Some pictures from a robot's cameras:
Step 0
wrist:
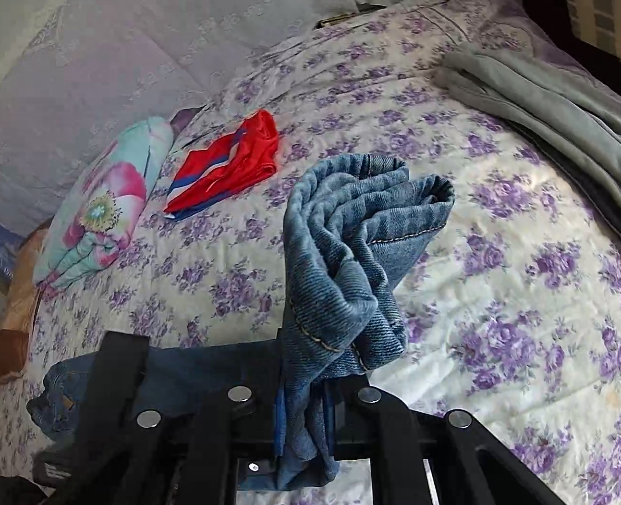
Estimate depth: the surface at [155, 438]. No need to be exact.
54mm
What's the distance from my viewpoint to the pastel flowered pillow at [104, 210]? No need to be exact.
467mm
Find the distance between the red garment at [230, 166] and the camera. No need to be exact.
452mm
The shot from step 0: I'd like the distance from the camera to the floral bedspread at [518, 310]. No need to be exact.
197mm
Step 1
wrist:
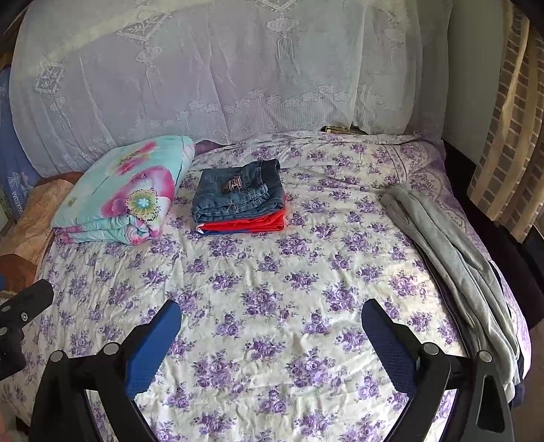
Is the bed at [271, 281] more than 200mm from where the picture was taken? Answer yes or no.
yes
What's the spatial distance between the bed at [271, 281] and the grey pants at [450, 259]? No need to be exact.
454mm
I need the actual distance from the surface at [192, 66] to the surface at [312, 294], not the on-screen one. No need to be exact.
769mm
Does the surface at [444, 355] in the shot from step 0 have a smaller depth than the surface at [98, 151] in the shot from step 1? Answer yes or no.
yes
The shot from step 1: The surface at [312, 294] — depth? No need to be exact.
422mm
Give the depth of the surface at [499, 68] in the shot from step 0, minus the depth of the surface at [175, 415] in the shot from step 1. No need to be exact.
86mm
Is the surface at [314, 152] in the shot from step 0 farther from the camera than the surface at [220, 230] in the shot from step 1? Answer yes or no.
no
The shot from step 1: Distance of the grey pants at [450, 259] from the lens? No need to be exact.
432mm
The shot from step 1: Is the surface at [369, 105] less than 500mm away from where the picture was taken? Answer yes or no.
no
